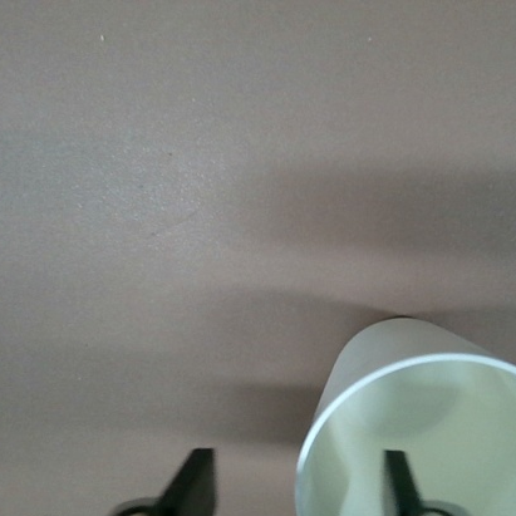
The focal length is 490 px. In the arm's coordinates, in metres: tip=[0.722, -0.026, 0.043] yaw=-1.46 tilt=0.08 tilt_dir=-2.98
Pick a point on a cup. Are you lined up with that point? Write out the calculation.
Cup: pixel (495, 446)
Spot straight below the gripper: (303, 431)
Error right in the image ≈ 0.070 m
Error up in the image ≈ 0.010 m (measured parallel to the ground, though from here the point appears below the landing spot)
Image right, in the arm's axes = (cos(yaw), sin(yaw)) = (cos(-1.46), sin(-1.46)) = (0.111, -0.994)
Image up, in the arm's axes = (-sin(yaw), cos(yaw)) = (0.994, 0.111)
Move = error right × image right + error up × image up = 0.070 × (0.111, -0.994) + 0.010 × (0.994, 0.111) = (0.018, -0.068) m
Target = tip + move = (0.722, -0.026) + (0.018, -0.068) = (0.740, -0.094) m
Length of the move = √(0.018² + (-0.068)²) = 0.070 m
Lined up (within 0.02 m)? 0.070 ≥ 0.02, so no
